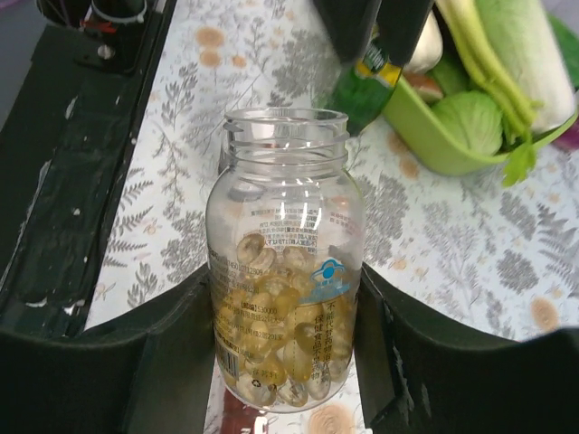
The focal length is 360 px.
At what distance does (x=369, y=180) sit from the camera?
46.1cm

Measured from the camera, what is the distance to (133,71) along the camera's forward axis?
1.447 ft

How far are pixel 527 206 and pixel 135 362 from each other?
0.59 m

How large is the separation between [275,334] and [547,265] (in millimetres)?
517

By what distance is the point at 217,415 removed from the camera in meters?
0.31

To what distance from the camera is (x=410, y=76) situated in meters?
0.47

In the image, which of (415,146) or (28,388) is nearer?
(28,388)

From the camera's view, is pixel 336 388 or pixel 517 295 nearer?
pixel 336 388

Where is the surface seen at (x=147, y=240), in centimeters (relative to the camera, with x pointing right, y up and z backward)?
(-14.5, -1.9, -36.2)

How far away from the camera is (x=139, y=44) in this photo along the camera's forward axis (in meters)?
0.46

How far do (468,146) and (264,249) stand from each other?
0.41 meters

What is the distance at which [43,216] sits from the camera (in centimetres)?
34.8

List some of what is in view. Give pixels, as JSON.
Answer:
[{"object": "clear bottle", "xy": [285, 271]}]

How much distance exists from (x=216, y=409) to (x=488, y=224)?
0.41m

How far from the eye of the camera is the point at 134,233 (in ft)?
1.18

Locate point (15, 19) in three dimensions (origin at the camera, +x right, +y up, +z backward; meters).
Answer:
(-0.334, 0.246, -0.430)

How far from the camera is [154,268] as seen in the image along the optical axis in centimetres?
35.2

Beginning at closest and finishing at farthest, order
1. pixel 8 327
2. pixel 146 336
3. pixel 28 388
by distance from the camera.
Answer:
pixel 28 388, pixel 146 336, pixel 8 327
